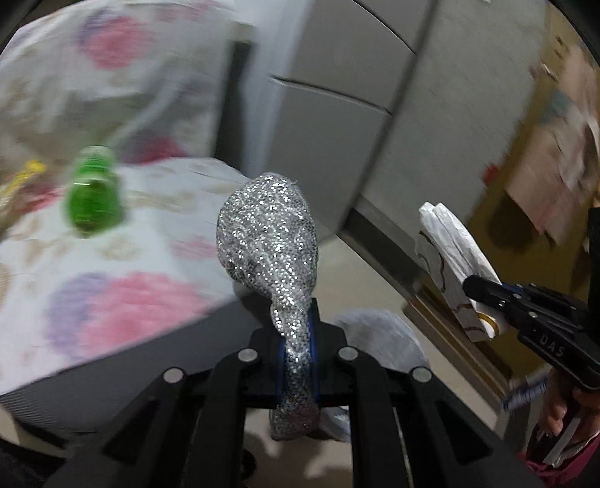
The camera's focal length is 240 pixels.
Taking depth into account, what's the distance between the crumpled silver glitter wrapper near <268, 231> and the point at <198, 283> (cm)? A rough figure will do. around 11 cm
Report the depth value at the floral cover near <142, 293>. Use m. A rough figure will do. around 0.16 m
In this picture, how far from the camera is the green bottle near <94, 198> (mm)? around 174 mm
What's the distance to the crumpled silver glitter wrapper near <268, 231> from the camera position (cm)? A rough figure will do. around 12 cm
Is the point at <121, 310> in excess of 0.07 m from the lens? yes
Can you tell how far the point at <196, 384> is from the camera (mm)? around 64 mm
